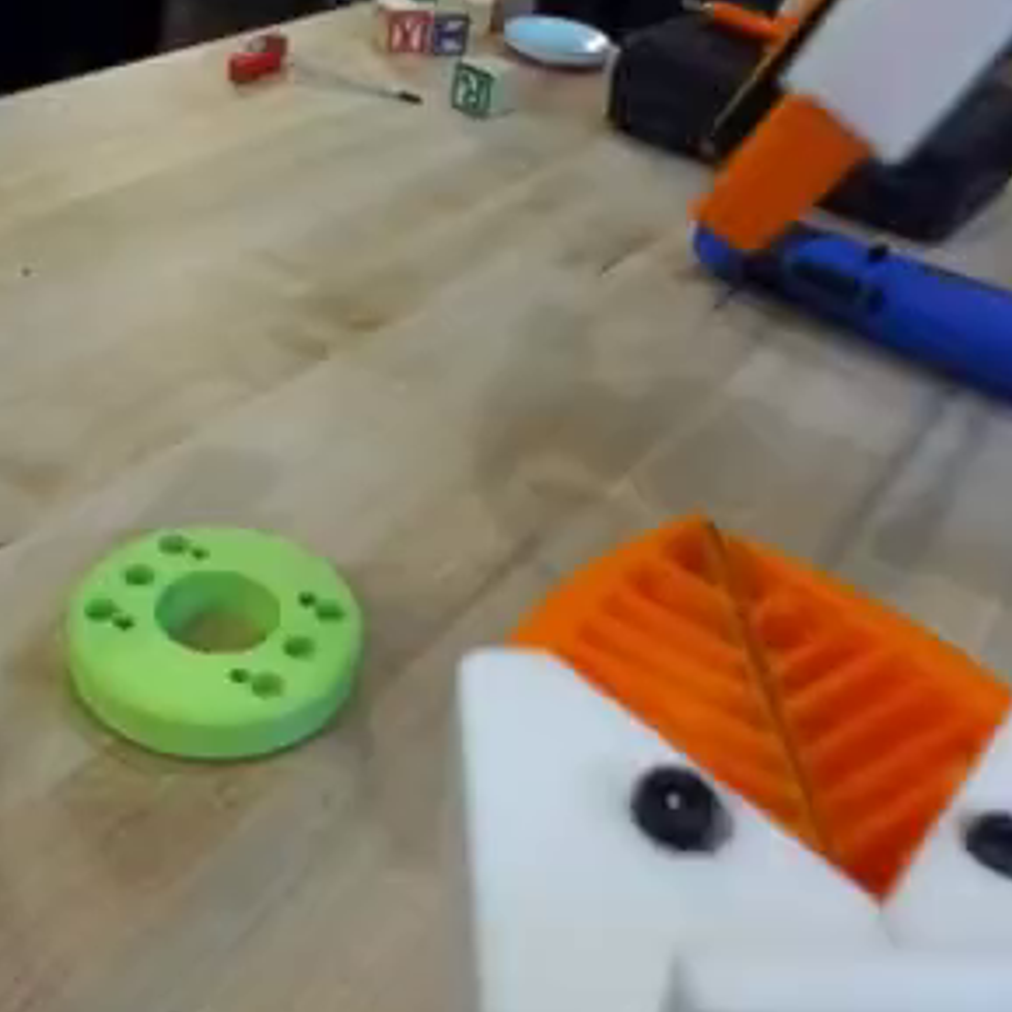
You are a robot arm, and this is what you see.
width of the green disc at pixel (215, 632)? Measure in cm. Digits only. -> 8.6
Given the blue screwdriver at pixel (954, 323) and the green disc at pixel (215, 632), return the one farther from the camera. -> blue screwdriver
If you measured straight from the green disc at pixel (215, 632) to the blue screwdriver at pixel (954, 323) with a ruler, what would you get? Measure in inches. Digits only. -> 15.5
